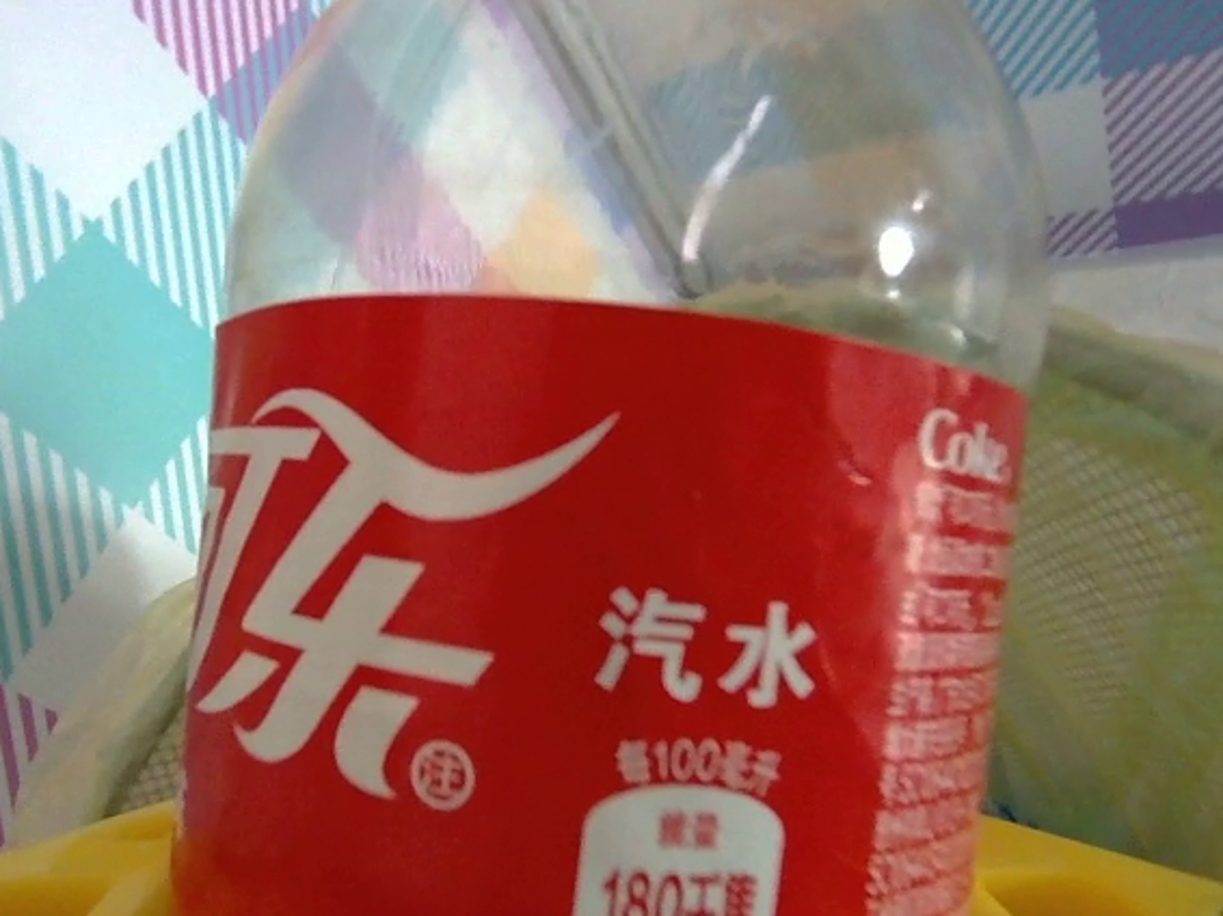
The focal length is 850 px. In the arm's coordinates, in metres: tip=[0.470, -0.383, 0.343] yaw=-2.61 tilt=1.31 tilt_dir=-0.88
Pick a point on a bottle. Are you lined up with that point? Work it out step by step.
Bottle: at (634, 331)
Going straight down, the gripper lands at: (539, 833)
Gap right in the image ~ 0.037 m
Gap up in the image ~ 0.002 m
Image right, in the arm's axes = (cos(yaw), sin(yaw)) = (cos(-2.61), sin(-2.61)) = (-0.862, -0.507)
Image up, in the arm's axes = (-sin(yaw), cos(yaw)) = (0.507, -0.862)
Move = gap right * image right + gap up * image up = 0.037 * (-0.862, -0.507) + 0.002 * (0.507, -0.862) = (-0.031, -0.020) m
Goal = tip + move = (0.470, -0.383) + (-0.031, -0.020) = (0.439, -0.403) m
Distance to move = sqrt((-0.031)**2 + (-0.020)**2) = 0.037 m
Lined up (within 0.02 m)? 0.037 >= 0.02, so no
